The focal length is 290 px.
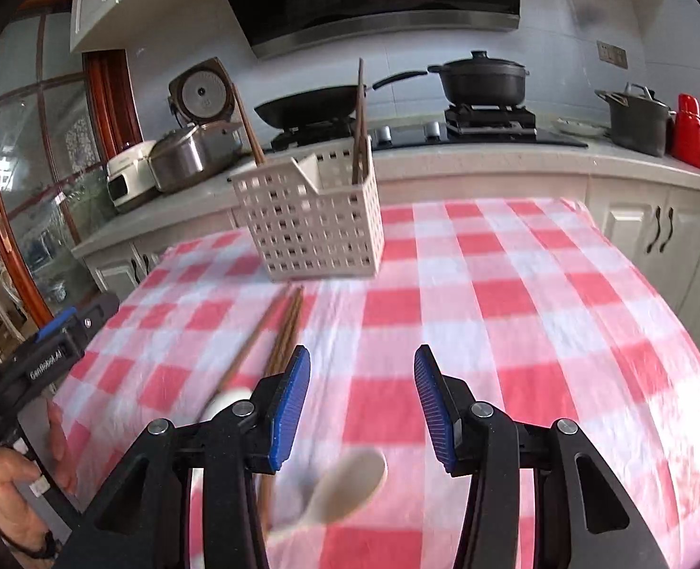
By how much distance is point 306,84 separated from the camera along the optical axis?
87.1cm

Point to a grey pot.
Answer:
(637, 119)

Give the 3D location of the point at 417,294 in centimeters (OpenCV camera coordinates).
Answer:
(6.8, 1.0, 29.2)

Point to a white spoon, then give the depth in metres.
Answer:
(345, 486), 0.135 metres

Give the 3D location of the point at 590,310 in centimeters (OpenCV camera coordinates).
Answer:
(23.2, 2.6, 21.2)

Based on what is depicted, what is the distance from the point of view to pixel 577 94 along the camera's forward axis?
2.255 ft

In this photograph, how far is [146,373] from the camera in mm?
263

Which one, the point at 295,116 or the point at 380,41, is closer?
the point at 295,116

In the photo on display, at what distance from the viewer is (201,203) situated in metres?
0.540

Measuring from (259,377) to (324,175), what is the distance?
245mm

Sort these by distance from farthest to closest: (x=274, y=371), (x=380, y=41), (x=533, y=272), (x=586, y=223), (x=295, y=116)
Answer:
(x=380, y=41) → (x=295, y=116) → (x=586, y=223) → (x=533, y=272) → (x=274, y=371)

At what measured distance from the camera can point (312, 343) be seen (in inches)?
10.36

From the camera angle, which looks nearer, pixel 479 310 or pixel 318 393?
pixel 318 393

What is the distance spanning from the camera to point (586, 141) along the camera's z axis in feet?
1.625

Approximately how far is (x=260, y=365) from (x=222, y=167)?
805mm

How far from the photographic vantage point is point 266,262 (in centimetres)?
35.0

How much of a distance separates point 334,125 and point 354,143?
404mm

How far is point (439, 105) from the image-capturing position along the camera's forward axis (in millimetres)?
861

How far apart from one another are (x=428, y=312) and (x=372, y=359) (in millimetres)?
73
